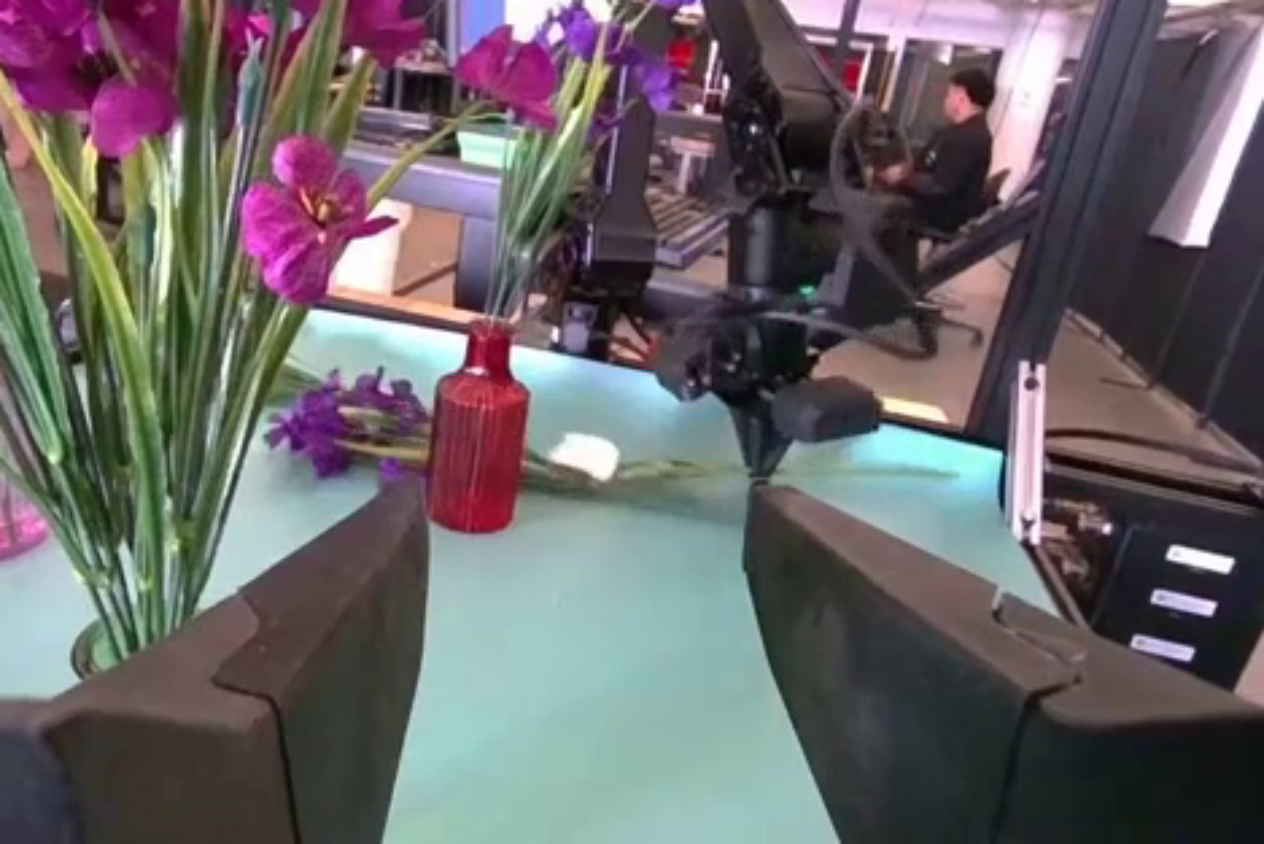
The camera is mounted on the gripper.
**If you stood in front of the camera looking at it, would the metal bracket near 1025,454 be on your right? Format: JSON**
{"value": "no"}

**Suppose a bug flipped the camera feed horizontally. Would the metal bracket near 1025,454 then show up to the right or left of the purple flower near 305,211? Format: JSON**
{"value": "left"}

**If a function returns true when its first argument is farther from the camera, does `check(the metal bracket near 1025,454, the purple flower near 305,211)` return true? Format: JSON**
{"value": "yes"}

